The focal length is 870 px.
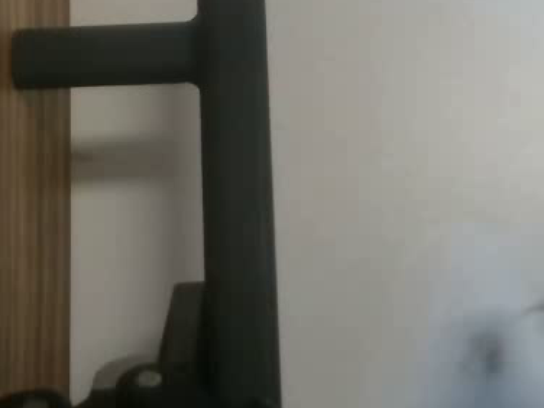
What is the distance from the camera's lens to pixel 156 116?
261mm

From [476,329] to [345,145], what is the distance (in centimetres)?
6.4

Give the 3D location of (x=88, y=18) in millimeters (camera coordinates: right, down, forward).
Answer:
(-56, -57, 264)

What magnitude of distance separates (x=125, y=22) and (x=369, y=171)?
8.7 cm

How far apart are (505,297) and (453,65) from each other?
6.9 centimetres

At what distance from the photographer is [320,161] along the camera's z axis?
25.7 cm

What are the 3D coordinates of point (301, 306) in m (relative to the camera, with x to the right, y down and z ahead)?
(0.008, 0.029, 0.253)

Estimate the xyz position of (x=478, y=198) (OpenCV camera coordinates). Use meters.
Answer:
(0.059, -0.002, 0.255)

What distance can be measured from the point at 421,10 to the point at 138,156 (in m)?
0.096

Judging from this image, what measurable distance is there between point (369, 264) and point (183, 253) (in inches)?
2.14

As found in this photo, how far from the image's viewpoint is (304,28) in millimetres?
262

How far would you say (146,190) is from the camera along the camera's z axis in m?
0.259

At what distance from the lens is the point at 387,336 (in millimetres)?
251

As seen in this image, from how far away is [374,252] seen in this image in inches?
10.00

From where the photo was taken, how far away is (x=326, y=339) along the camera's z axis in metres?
0.252

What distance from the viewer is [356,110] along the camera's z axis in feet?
0.849

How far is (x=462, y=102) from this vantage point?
258 mm

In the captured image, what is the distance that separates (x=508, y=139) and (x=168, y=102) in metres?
0.101
